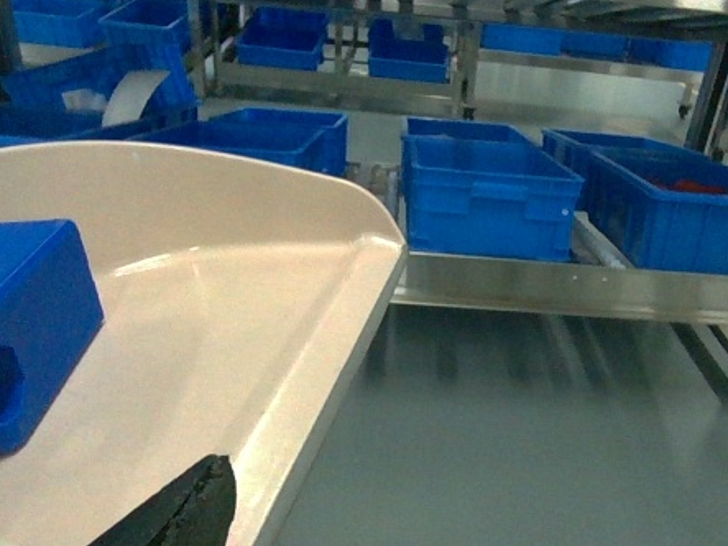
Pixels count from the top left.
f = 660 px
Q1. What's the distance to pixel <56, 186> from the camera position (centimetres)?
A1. Somewhere near 31.6cm.

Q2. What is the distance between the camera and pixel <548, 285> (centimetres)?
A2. It's about 123.9cm away.

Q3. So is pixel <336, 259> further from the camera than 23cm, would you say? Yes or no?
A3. yes

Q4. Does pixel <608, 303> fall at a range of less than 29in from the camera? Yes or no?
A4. no

